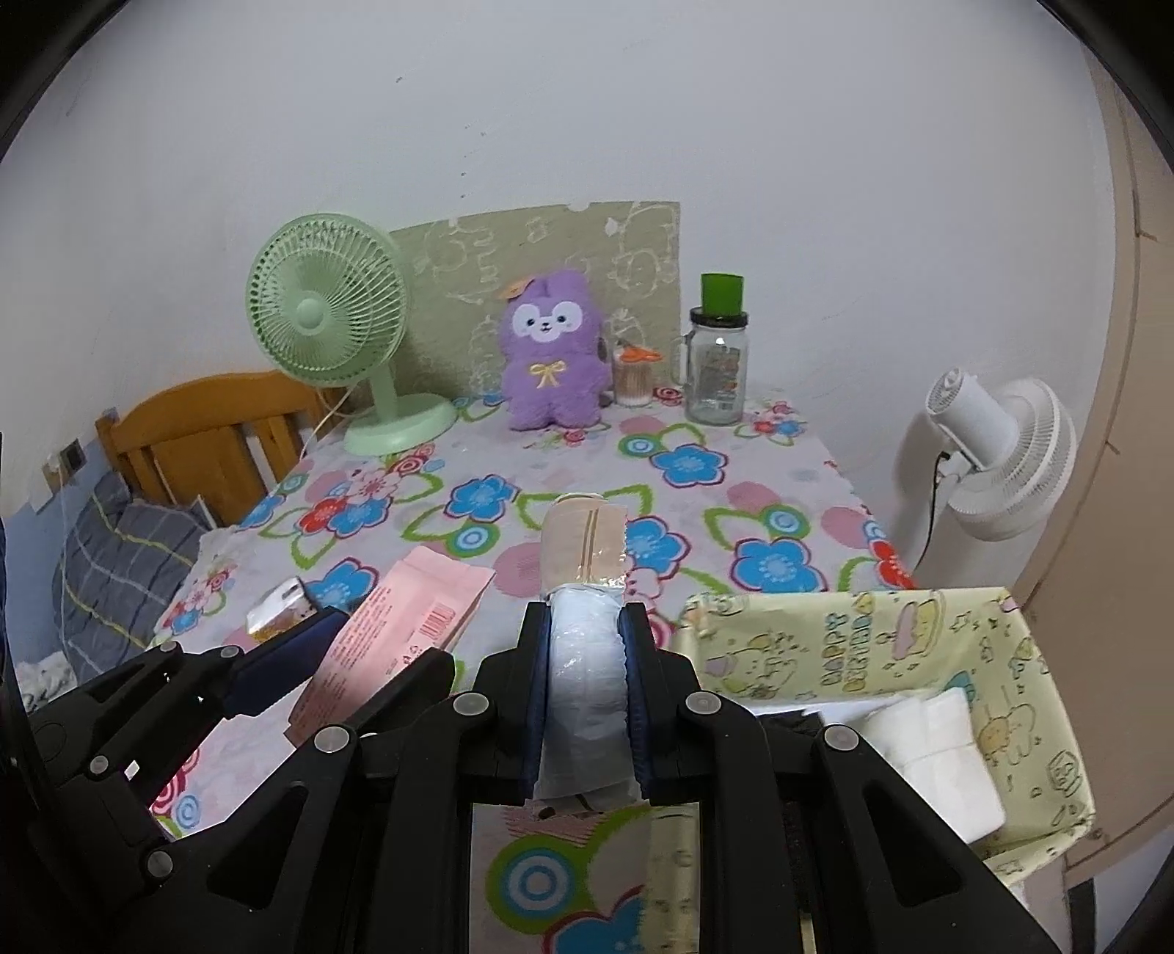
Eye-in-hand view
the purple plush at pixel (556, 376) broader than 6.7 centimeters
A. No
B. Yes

B

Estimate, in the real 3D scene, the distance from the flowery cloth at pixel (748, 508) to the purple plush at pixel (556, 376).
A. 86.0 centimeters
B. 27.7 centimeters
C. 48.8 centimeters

B

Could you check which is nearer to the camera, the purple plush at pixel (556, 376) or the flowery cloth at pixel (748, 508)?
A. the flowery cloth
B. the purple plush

A

